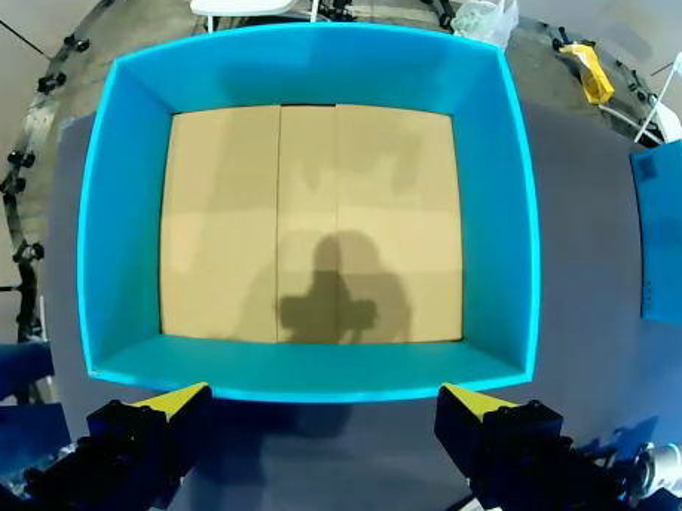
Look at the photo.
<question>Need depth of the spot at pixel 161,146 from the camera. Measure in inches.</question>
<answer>about 12.6 in</answer>
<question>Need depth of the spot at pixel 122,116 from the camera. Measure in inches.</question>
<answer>about 9.1 in</answer>
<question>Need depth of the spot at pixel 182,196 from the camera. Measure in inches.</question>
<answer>about 13.1 in</answer>
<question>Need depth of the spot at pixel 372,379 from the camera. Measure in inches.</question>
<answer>about 8.9 in</answer>
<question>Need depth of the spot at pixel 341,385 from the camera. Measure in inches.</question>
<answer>about 8.5 in</answer>
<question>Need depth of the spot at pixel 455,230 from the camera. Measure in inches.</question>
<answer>about 13.8 in</answer>
